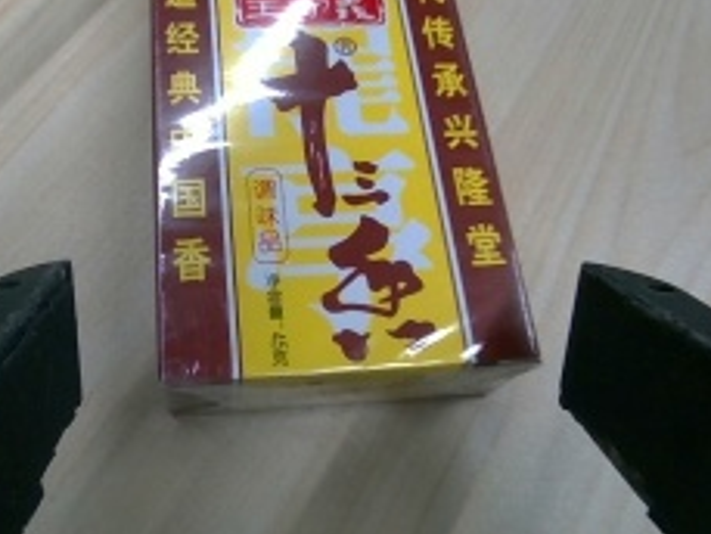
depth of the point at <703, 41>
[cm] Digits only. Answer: 17.4
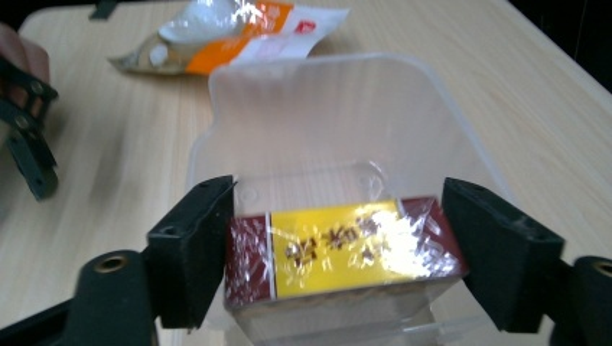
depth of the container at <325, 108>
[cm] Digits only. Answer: 20.7
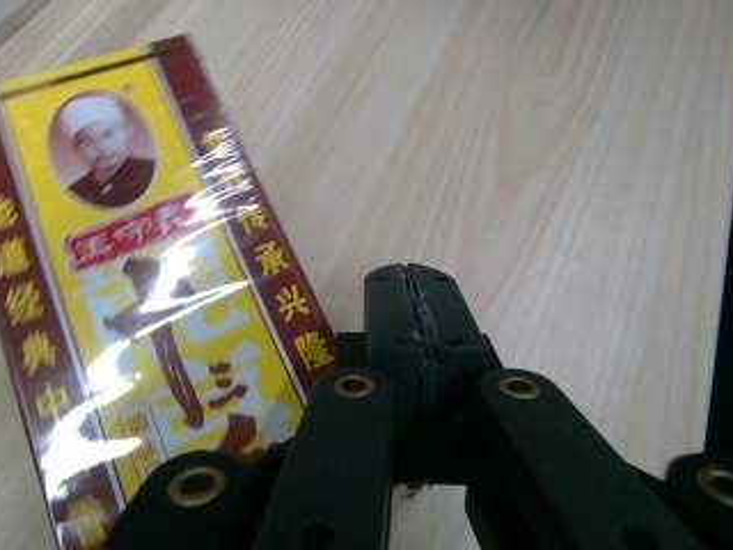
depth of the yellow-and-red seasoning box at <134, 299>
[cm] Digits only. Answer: 9.9
